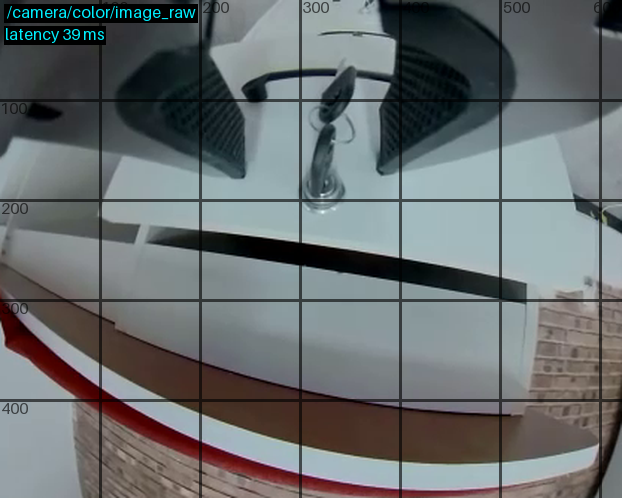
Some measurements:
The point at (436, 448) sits 6.4cm from the camera.
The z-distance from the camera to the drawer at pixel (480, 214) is 9.2cm.
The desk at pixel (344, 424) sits 8.3cm from the camera.
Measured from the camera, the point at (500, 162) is 9.7cm away.
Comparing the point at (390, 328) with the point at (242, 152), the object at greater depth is the point at (390, 328).
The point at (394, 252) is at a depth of 9.2cm.
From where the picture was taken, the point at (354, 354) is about 12.2cm away.
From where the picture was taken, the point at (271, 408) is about 8.9cm away.
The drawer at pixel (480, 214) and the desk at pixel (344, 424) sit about 11.6cm from each other.
